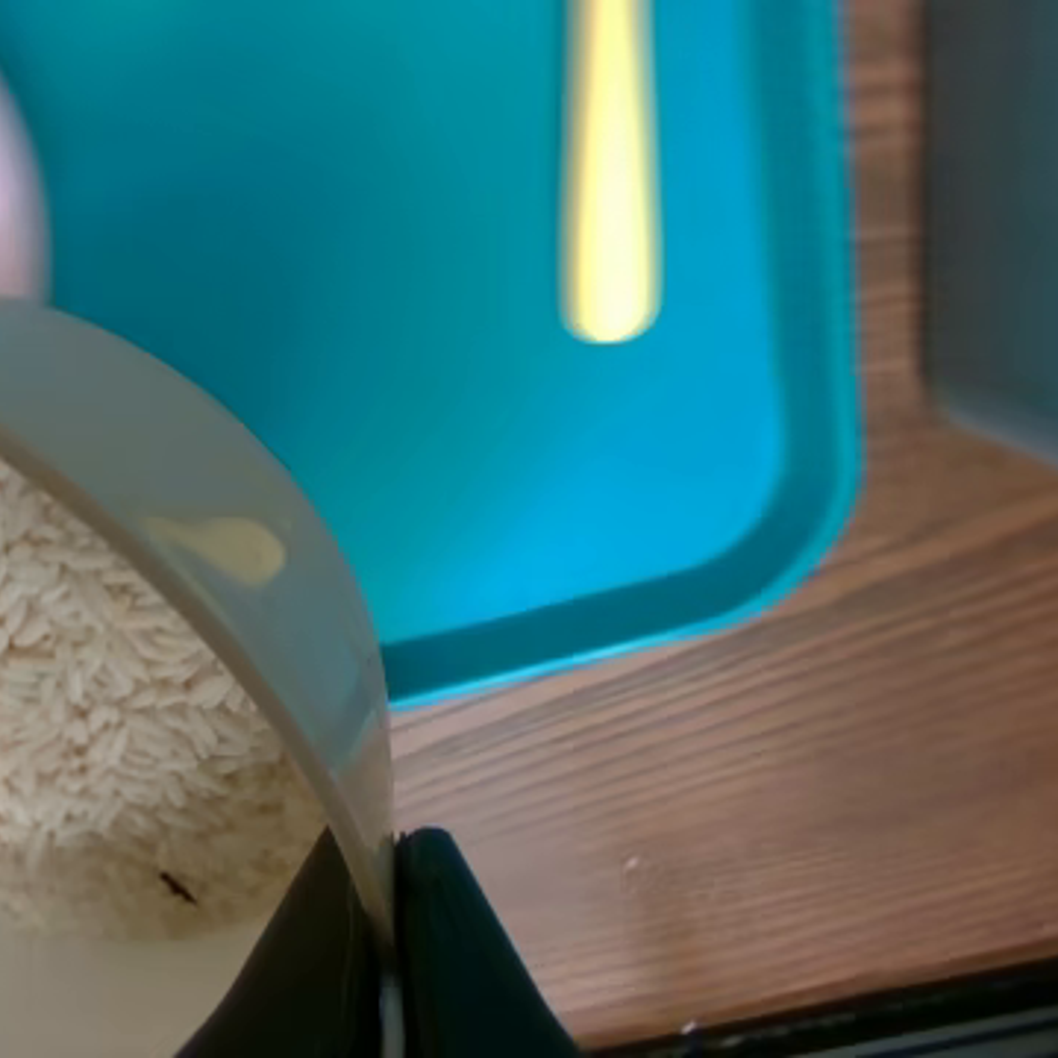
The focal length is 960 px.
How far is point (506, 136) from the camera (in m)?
0.234
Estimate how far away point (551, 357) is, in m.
0.258
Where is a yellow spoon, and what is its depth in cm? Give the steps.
Position in the image: (609, 166)
Endpoints: (565, 171), (656, 171)
Size in pixels = 656 - 565 = 91 px
Real size ≈ 2.3 cm
Distance from the camera = focal length * real size / size in pixels = 960 * 2.3 / 91 = 24.3 cm
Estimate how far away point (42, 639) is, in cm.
11.5
